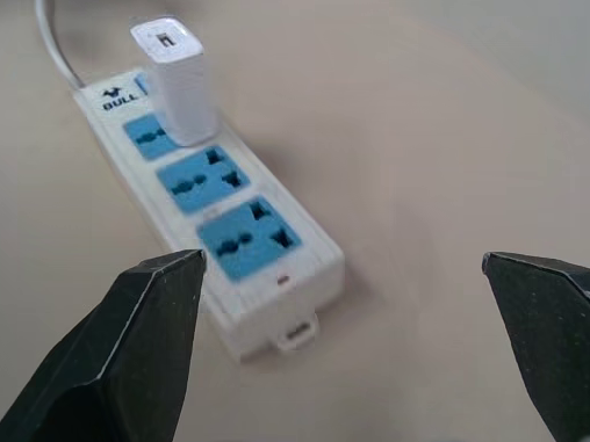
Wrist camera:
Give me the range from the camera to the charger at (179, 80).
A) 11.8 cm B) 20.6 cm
B)
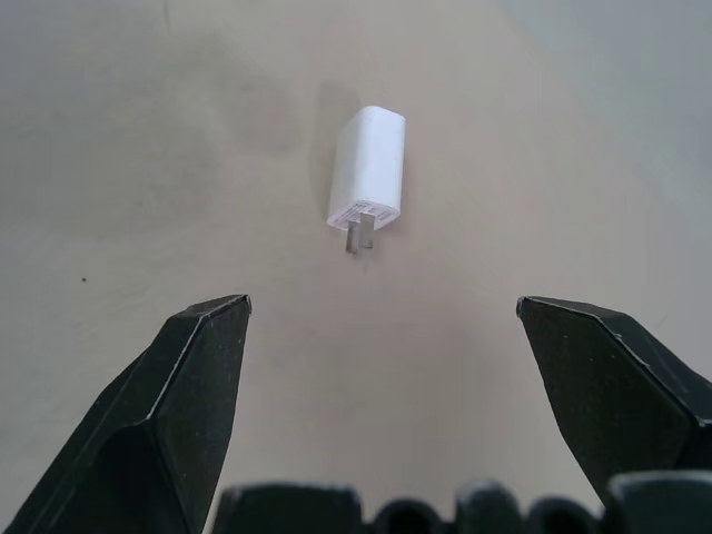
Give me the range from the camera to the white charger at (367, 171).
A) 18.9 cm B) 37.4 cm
A)
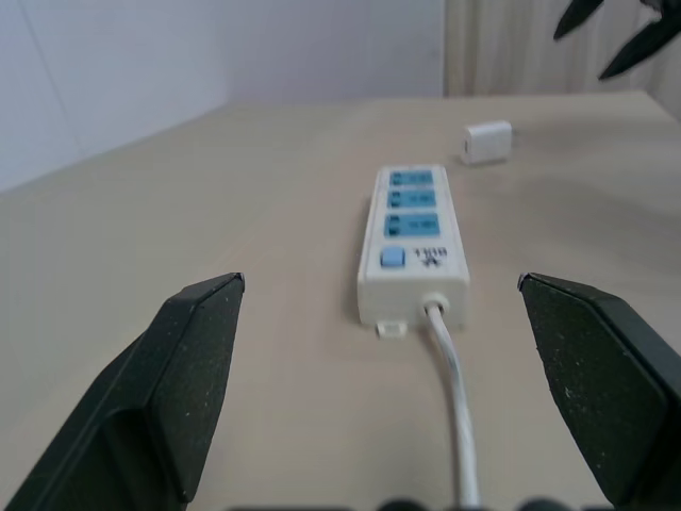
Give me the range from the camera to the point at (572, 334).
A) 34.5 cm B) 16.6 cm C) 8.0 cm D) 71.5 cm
C)
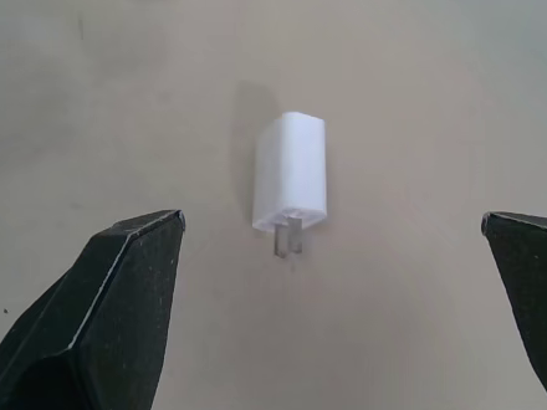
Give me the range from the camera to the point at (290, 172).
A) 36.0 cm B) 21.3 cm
B)
